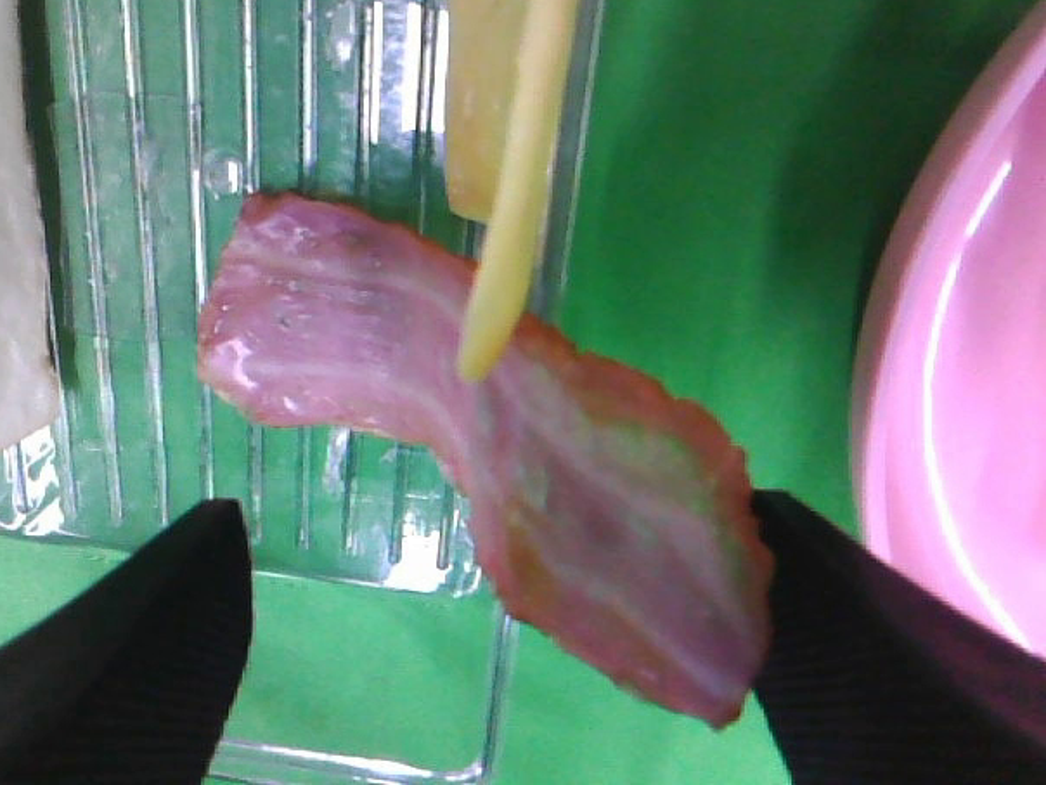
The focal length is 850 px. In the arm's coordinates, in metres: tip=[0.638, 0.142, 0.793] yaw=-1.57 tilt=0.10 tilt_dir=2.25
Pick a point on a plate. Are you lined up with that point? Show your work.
Plate: pixel (951, 347)
Spot straight below the gripper: (488, 547)
Error right in the image ≈ 0.083 m
Error up in the image ≈ 0.013 m
Image right, in the arm's axes = (cos(yaw), sin(yaw)) = (cos(-1.57), sin(-1.57)) = (0.001, -1.000)
Image up, in the arm's axes = (-sin(yaw), cos(yaw)) = (1.000, 0.001)
Move = error right · image right + error up · image up = 0.083 · (0.001, -1.000) + 0.013 · (1.000, 0.001) = (0.013, -0.083) m
New position = tip + move = (0.638, 0.142) + (0.013, -0.083) = (0.651, 0.059) m
Distance to move = √(0.013² + (-0.083)²) = 0.084 m
Lined up (within 0.02 m)? 0.084 ≥ 0.02, so no
